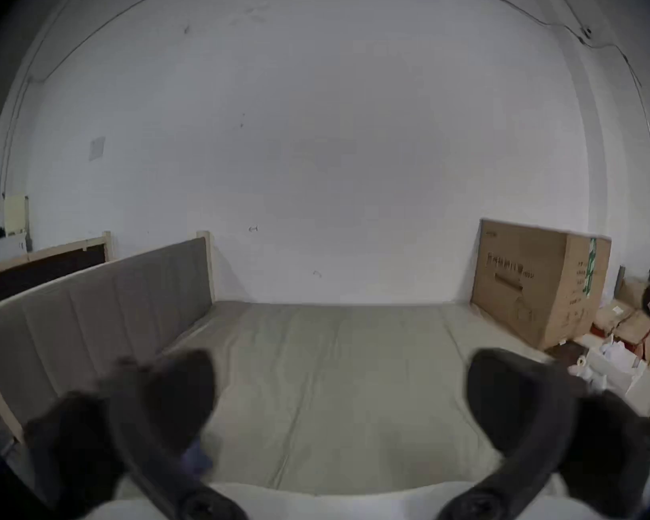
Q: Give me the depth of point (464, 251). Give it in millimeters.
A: 1133
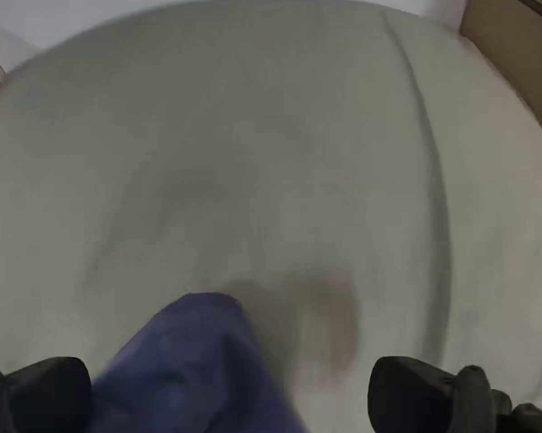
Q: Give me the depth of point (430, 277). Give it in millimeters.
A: 128
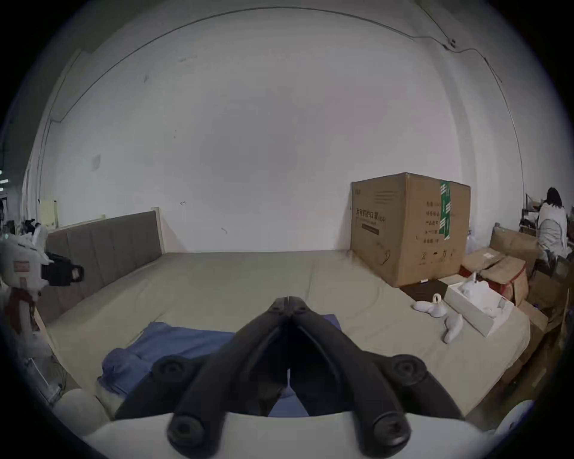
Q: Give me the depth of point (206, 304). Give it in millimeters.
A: 560
